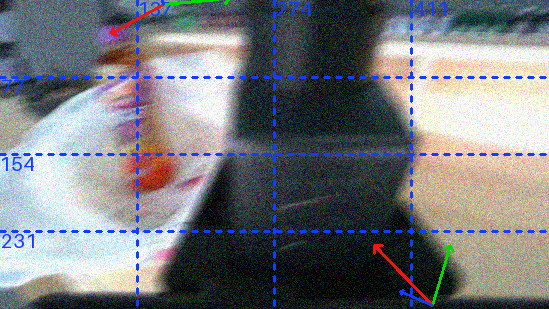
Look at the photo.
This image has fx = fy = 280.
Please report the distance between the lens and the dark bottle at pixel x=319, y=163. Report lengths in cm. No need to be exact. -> Roughly 5 centimetres from the viewpoint.
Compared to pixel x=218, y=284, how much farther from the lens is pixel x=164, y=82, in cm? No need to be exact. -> Pixel x=164, y=82 is farther by 33 centimetres.
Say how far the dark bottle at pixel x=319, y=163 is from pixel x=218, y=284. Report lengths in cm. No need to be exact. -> About 4 centimetres apart.
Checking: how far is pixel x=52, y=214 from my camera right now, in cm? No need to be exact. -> 26 centimetres.
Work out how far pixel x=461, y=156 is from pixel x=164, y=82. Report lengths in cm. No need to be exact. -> Close to 47 centimetres.
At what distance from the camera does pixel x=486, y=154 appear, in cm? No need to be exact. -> I'd estimate 45 centimetres.
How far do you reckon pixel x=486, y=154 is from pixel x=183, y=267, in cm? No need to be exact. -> ~53 centimetres
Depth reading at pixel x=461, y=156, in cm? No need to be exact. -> That's 45 centimetres.
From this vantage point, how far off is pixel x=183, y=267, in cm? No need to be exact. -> 7 centimetres or so.
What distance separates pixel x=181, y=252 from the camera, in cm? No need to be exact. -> It's 7 centimetres away.
